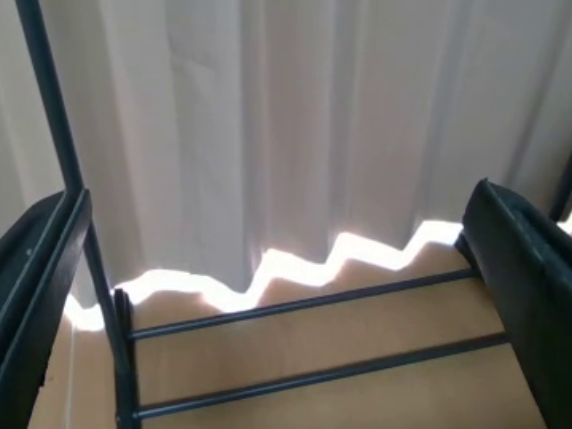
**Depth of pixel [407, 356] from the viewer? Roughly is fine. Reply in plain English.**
Roughly 962 mm from the viewpoint.

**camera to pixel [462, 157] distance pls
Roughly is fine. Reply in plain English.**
It's 1041 mm away.

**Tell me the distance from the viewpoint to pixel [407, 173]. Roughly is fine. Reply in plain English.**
I'd say 1011 mm.

